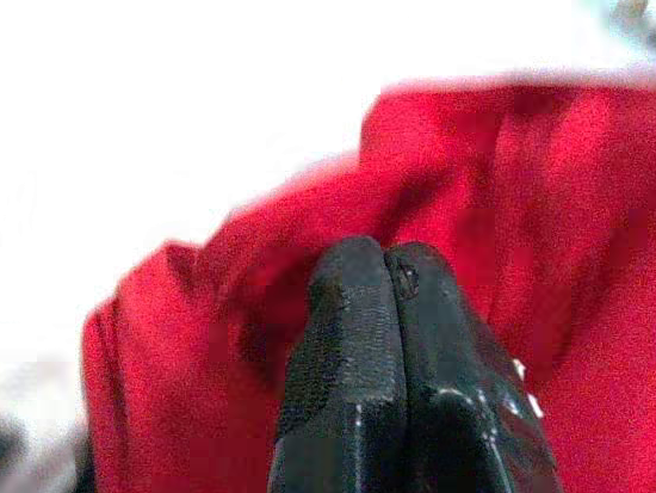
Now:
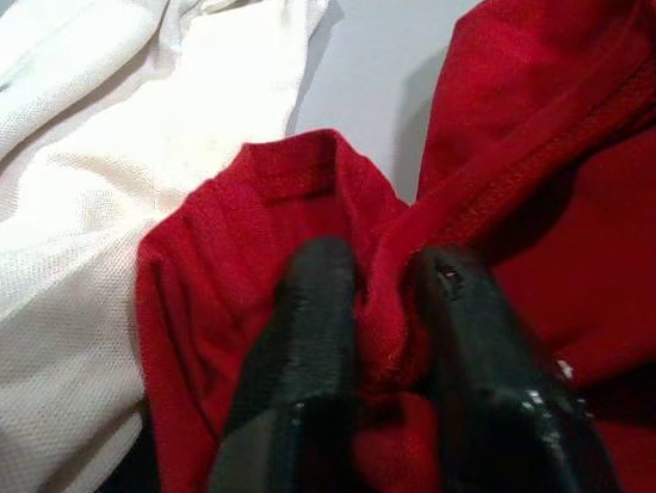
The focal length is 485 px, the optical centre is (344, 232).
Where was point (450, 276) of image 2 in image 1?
on the gripper
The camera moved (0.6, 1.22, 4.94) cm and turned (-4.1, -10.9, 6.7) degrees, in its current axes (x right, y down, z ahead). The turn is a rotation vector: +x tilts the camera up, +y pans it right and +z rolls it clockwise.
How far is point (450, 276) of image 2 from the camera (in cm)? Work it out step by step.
Same point in image 1: it moves with the camera, so can't triangulate
Depth by eye ≈ 7.7 cm
